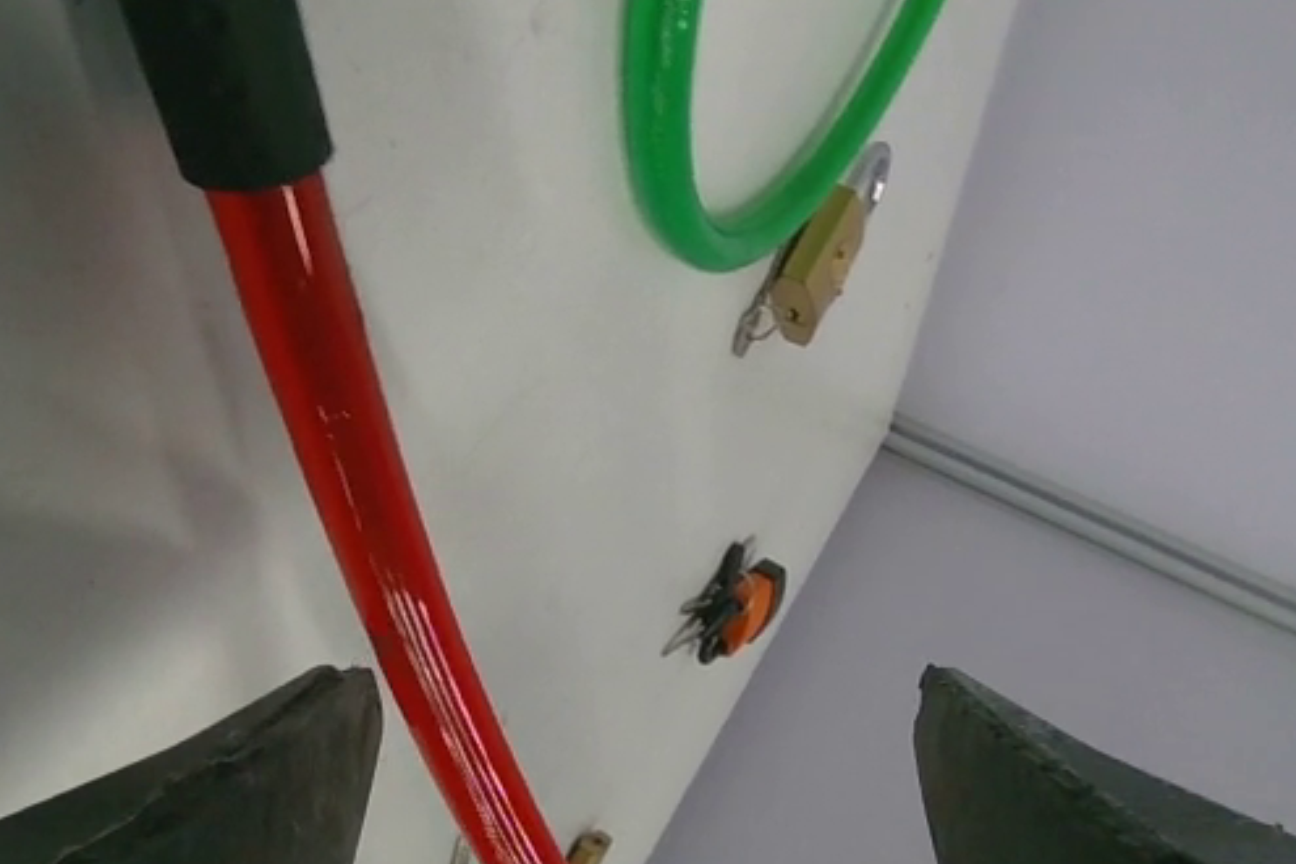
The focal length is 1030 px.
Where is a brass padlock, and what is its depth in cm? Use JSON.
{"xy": [810, 278], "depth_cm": 34.4}
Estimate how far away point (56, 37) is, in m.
0.095
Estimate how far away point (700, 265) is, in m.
0.260
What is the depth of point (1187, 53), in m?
0.541
